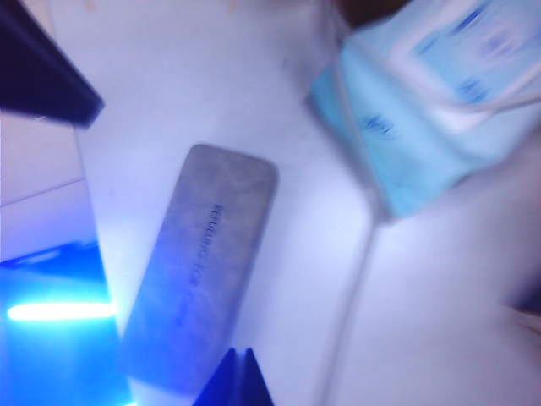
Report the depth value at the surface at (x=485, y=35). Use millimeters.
248 millimeters.

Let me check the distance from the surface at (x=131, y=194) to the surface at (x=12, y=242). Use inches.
36.8 inches.

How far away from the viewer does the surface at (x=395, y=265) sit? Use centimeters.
27.3 centimeters.

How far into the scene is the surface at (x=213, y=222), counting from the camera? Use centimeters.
25.0 centimeters.

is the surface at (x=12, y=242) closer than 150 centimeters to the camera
Yes.

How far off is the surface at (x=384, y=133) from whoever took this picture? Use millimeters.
249 millimeters.

